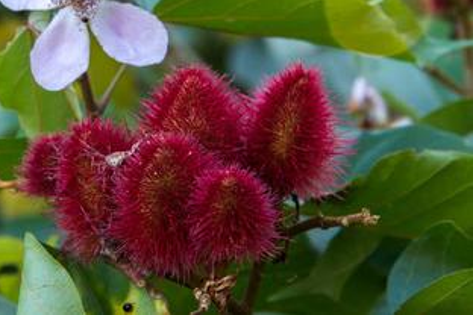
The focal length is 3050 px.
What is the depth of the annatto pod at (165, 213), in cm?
78.8
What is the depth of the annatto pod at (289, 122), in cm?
80.7
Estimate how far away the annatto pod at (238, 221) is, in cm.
78.5
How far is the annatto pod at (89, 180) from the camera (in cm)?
80.3
